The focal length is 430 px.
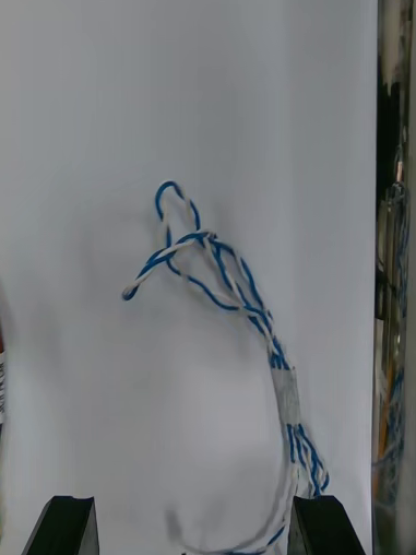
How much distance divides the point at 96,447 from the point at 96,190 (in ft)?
0.27

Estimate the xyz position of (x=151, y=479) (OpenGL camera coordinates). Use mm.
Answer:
(-19, -68, -140)

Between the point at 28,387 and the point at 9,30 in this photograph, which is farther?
the point at 28,387

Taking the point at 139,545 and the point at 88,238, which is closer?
the point at 88,238

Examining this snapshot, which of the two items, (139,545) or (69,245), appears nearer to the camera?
(69,245)

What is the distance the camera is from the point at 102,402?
0.13 metres

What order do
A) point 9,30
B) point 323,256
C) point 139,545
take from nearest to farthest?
point 9,30 < point 323,256 < point 139,545

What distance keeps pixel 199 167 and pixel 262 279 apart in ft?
0.12

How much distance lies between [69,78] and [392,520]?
0.17m

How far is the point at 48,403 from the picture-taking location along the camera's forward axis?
0.13 meters

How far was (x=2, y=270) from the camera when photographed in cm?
11.6

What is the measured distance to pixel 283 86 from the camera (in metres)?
0.11

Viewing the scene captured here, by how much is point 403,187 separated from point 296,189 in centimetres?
2.9

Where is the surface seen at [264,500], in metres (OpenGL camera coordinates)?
(0.020, -0.078, -0.146)

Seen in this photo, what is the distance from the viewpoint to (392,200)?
0.12 m

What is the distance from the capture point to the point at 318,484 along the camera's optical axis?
0.15m

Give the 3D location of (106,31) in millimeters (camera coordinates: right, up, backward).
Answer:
(-24, 57, -102)

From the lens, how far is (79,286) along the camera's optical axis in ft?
0.39

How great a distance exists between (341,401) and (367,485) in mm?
37

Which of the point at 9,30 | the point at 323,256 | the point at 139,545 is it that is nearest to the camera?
the point at 9,30

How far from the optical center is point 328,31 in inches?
4.19

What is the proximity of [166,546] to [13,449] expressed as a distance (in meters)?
0.07

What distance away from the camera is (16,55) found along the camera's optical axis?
102mm
